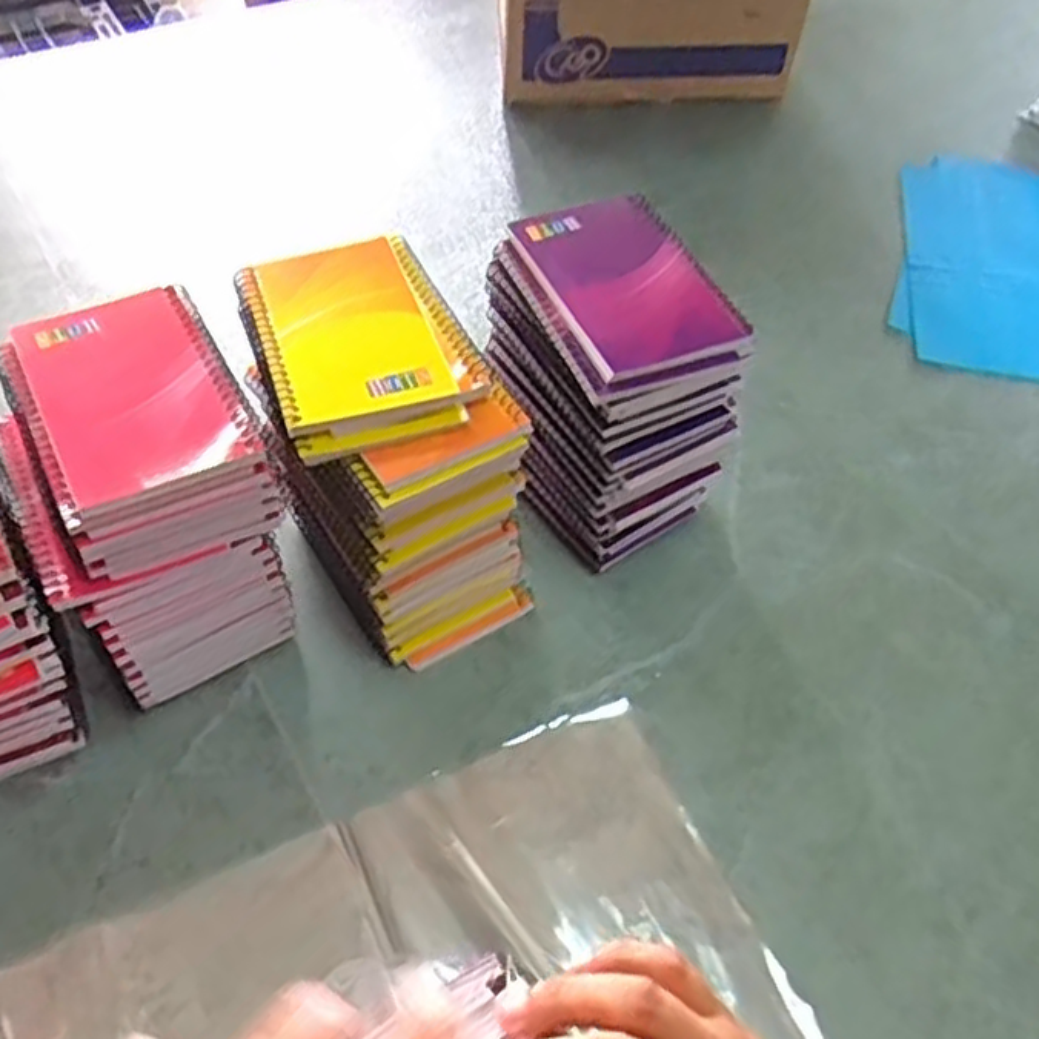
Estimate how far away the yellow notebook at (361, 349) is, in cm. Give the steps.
Opposite edges: (256, 365), (449, 309)
Actual size: about 10.1 cm
Apparent size = sqrt((449 - 256)^2 + (365 - 309)^2) = 201 px
Focal length: about 950 px
Distance from the camera = focal length * actual size / apparent size = 950 * 10.1 / 201 = 47.7 cm
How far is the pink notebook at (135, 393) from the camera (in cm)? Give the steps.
Opposite edges: (93, 305), (168, 498)
Actual size: about 9.6 cm
Apparent size = sqrt((168 - 93)^2 + (498 - 305)^2) = 207 px
Distance from the camera = focal length * actual size / apparent size = 950 * 9.6 / 207 = 44.1 cm
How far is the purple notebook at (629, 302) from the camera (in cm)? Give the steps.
Opposite edges: (509, 226), (751, 337)
Actual size: about 13.8 cm
Apparent size = sqrt((751 - 509)^2 + (337 - 226)^2) = 266 px
Distance from the camera = focal length * actual size / apparent size = 950 * 13.8 / 266 = 49.3 cm
